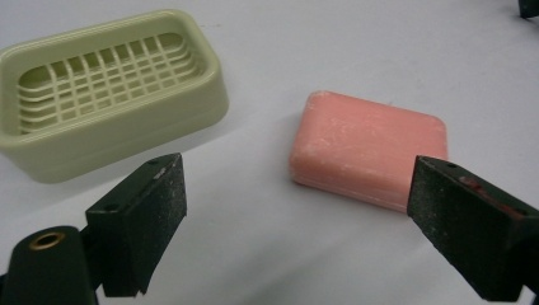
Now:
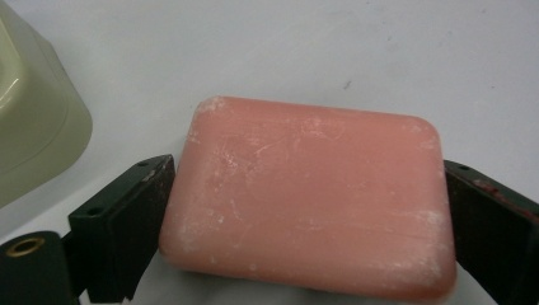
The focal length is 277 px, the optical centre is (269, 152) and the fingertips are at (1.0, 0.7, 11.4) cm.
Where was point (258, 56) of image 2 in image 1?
[333, 79]
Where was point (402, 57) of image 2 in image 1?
[427, 93]
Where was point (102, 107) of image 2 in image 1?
[234, 94]
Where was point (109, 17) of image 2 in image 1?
[238, 43]
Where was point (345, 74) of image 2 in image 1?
[388, 97]
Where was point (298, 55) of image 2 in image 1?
[359, 81]
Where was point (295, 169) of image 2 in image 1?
[367, 129]
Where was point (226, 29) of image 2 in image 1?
[313, 61]
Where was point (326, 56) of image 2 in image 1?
[377, 85]
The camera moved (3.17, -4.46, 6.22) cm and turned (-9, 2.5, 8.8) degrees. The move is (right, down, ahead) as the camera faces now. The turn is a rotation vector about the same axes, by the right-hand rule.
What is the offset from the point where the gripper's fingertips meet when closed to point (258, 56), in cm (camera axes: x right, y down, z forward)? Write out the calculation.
Same point in image 1: (333, 79)
Lens distortion: small
Corrected for the turn = (333, 79) rotated by (9, -2.5, -8.8) degrees = (308, 22)
Shift in x = 308 - 258 = 50 px
Pixels from centre = 308 - 269 = 39 px
Depth = (focal length * move right - pixels from centre * move ahead) / shift = (277 * 3.17 - 39 * 6.22) / 50 = (878.09 - 242.58) / 50 = 635.51 / 50 = 12.7 cm
Right of the camera = (x - centre x) * depth / focal length = (258 - 269) * 12.7 / 277 = -0.5 cm
Down from the camera = (y - centre y) * depth / focal length = (56 - 152) * 12.7 / 277 = -4.4 cm
From the fingertips = (right, down, depth) - fingertips = (-0.5, -4.4, 12.7) - (1.0, 0.7, 11.4) = (-1.5, -5.1, 1.3) cm
Between the fingers? no
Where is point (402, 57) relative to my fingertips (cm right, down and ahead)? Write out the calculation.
Same point in image 1: (427, 93)
Lens distortion: small
Corrected for the turn = (427, 93) rotated by (9, -2.5, -8.8) degrees = (405, 24)
Shift in y = 24 - 57 = -33 px
Pixels from centre = 24 - 152 = -128 px
Depth = (focal length * move down - pixels from centre * move ahead) / shift = (277 * (-4.46) - (-128) * 6.22) / (-33) = (-1235.42 - (-796.16)) / (-33) = -439.26 / (-33) = 13.3 cm
Right of the camera = (x - centre x) * depth / focal length = (402 - 269) * 13.3 / 277 = 6.4 cm
Down from the camera = (y - centre y) * depth / focal length = (57 - 152) * 13.3 / 277 = -4.6 cm
From the fingertips = (right, down, depth) - fingertips = (6.4, -4.6, 13.3) - (1.0, 0.7, 11.4) = (5.4, -5.3, 1.9) cm
Between the fingers? no
